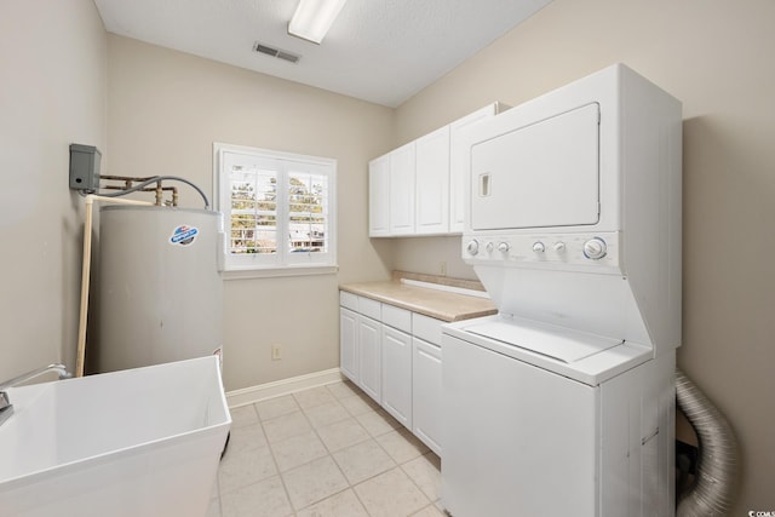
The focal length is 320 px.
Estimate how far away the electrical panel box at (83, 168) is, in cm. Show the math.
Edge pixels: (85, 144), (85, 193)
Actual size: about 24.2 cm
Size in the image = 193 - 144 = 49 px
Depth = focal length * actual size / size in the image = 320 * 24.2 / 49 = 158.0 cm
